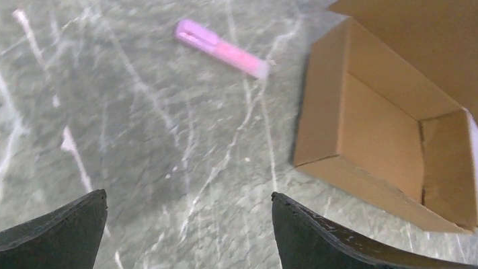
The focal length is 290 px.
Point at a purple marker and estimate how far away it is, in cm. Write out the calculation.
Pixel: (193, 35)
Opposite edges: (176, 26), (268, 72)
Size in pixels = sqrt((268 - 176)^2 + (72 - 26)^2) = 103 px
True size ≈ 12.0 cm
Depth = focal length * true size / size in pixels = 290 * 12.0 / 103 = 33.8 cm
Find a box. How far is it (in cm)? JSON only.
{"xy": [396, 75], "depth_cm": 40.6}
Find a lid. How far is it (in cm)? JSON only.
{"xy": [433, 30], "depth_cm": 31.8}
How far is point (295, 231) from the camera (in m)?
0.111
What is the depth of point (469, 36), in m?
0.309
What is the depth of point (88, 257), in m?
0.125
